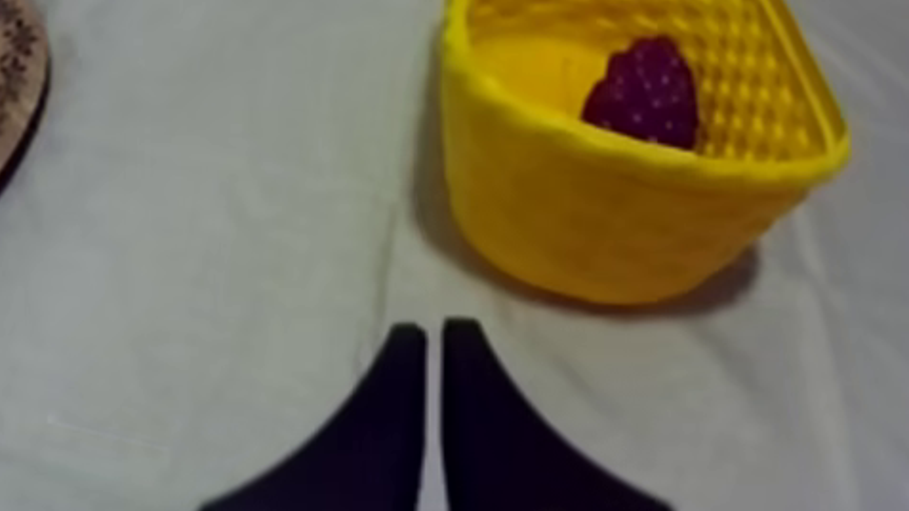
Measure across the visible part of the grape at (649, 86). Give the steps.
Actual size ≈ 5.1 cm
Opposite edges: (606, 73), (697, 101)
Size in pixels = sqrt((697 - 606)^2 + (101 - 73)^2) = 95 px
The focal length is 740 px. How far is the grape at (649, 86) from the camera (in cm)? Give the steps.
Distance from the camera = focal length * actual size / size in pixels = 740 * 5.1 / 95 = 39.7 cm
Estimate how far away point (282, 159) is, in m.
0.356
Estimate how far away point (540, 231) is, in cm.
29.8
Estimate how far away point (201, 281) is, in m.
0.299
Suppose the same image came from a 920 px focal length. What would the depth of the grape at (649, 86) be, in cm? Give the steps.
Distance from the camera = focal length * actual size / size in pixels = 920 * 5.1 / 95 = 49.4 cm
